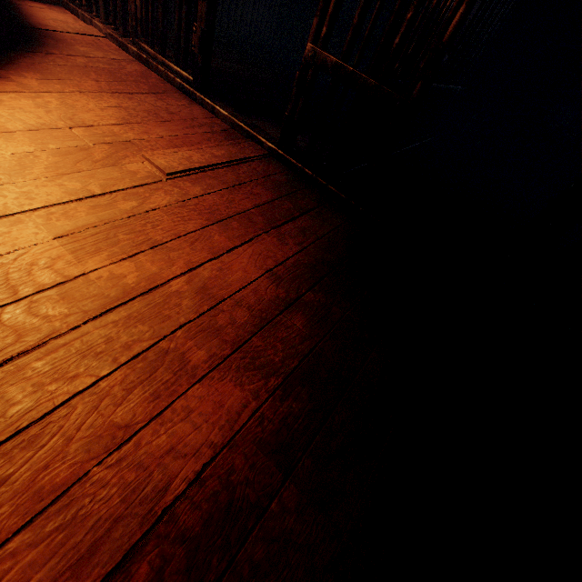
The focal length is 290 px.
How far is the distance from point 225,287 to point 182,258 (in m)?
0.28

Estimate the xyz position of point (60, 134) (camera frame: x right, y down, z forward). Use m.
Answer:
(-1.50, -1.02, 1.90)

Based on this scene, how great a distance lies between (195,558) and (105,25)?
4.85 meters

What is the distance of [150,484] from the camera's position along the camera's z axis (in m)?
0.91

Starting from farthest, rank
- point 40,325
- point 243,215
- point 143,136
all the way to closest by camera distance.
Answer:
point 143,136
point 243,215
point 40,325

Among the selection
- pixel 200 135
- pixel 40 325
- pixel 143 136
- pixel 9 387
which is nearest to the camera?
pixel 9 387

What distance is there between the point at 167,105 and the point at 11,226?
197 cm

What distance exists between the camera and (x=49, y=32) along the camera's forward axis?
2.87m

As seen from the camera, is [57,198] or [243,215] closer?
[57,198]

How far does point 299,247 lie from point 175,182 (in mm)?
953

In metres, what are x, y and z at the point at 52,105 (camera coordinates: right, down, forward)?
(-1.71, -1.33, 2.08)

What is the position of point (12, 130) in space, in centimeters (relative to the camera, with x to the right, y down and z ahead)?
(-169, -97, 177)

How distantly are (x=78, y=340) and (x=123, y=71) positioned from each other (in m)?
3.03

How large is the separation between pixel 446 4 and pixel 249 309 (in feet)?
9.78

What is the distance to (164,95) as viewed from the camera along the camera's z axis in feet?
9.21

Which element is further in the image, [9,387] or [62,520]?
[9,387]

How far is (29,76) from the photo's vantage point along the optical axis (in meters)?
2.22

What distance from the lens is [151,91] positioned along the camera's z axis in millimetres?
2768

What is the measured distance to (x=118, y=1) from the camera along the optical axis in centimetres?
302

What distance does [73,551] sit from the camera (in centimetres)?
77

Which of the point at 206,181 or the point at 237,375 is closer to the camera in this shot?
the point at 237,375

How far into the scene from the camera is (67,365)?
41.4 inches

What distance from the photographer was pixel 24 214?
55.4 inches
